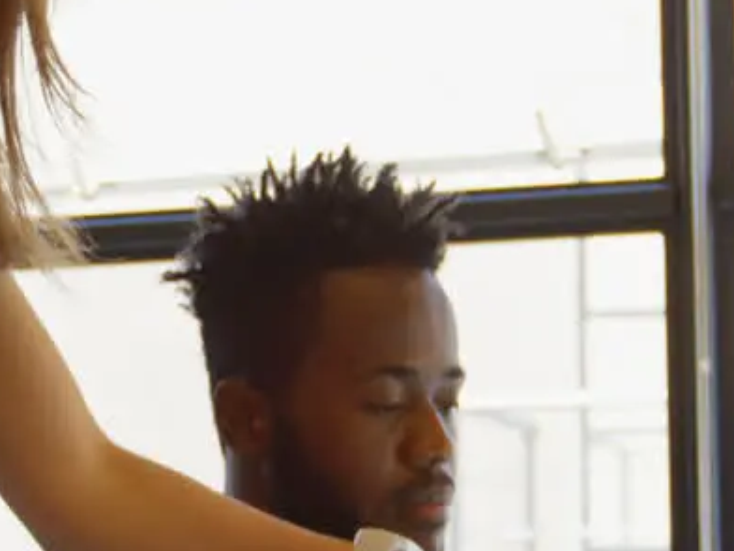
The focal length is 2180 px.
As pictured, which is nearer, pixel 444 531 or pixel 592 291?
pixel 444 531

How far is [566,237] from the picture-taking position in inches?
120

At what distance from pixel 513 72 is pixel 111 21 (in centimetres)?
66

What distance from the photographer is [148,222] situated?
3203mm

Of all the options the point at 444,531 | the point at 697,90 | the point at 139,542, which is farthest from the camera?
the point at 697,90

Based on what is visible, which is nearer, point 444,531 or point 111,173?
point 444,531

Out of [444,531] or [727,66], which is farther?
[727,66]

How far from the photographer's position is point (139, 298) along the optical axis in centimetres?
326

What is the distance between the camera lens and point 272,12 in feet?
11.0

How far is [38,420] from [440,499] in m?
0.72

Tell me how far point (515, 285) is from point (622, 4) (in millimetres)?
427

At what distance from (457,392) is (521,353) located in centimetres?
117

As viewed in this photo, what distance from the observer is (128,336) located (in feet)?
10.7

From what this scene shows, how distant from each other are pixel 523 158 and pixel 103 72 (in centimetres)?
70

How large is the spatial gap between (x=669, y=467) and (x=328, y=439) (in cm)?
119

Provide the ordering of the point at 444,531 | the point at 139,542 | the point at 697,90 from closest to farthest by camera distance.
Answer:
the point at 139,542
the point at 444,531
the point at 697,90

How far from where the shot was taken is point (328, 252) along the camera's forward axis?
2.01 metres

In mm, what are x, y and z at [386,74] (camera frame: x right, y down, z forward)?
(28, -297, 3262)

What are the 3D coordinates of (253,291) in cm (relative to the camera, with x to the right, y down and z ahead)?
(-10, 1, 200)

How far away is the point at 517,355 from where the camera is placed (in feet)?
10.2

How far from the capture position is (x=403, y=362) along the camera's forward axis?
6.24 feet

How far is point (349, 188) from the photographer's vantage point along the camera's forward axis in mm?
2091

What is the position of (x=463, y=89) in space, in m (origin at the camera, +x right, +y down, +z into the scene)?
(0.14, -0.27, 3.21)
